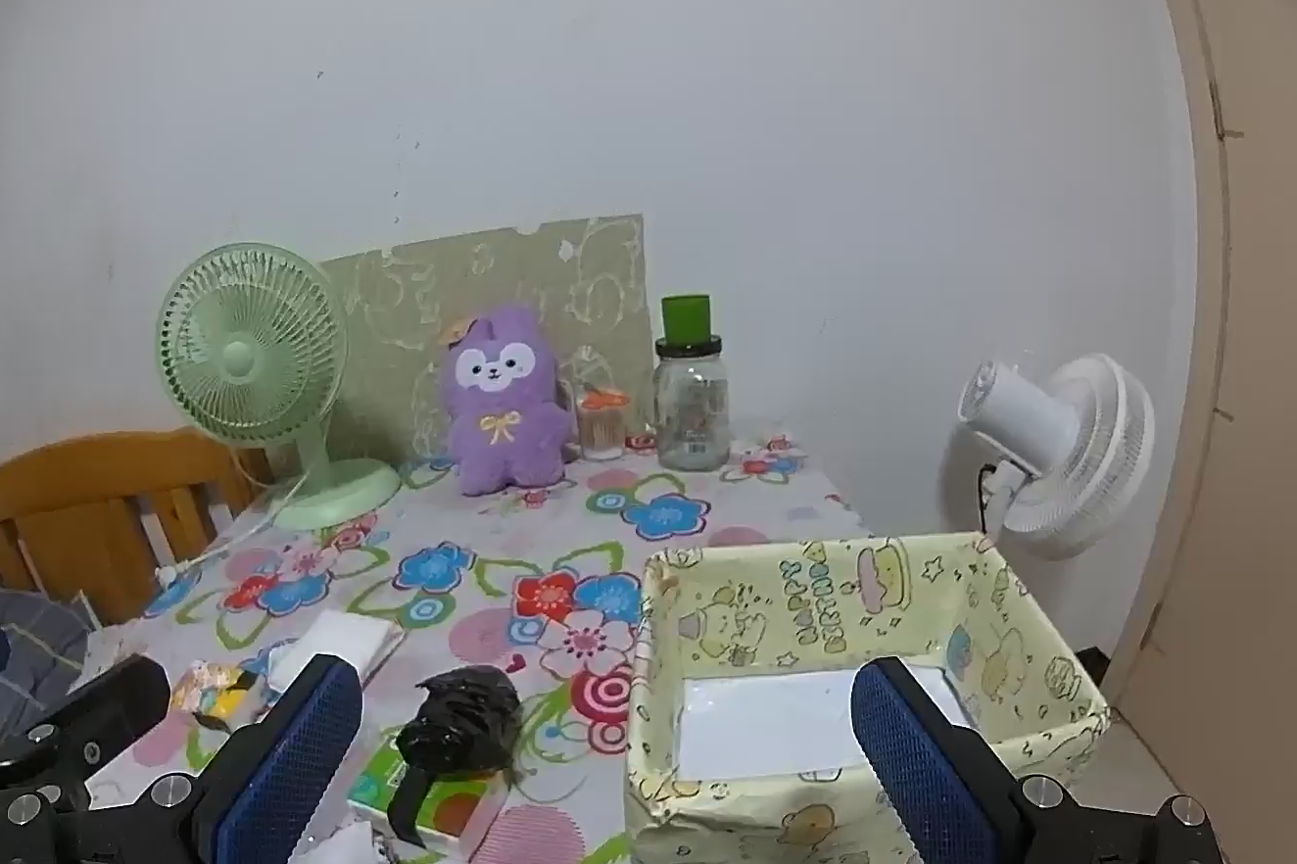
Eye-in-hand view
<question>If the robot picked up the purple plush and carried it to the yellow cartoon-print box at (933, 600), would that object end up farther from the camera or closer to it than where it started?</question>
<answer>closer</answer>
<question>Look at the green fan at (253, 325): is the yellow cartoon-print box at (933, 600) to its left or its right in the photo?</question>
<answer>right</answer>
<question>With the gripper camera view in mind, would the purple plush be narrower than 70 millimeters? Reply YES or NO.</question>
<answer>NO</answer>
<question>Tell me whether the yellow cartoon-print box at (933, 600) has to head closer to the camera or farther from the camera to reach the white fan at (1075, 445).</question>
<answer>farther</answer>
